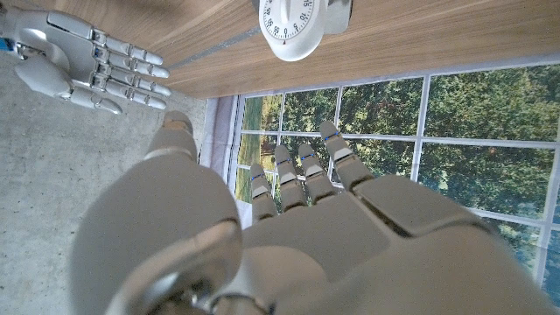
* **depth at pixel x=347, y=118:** 22 in
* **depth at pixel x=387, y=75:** 19 in
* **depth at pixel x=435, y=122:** 17 in
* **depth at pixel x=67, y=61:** 11 in
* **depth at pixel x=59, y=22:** 11 in
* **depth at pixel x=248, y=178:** 30 in
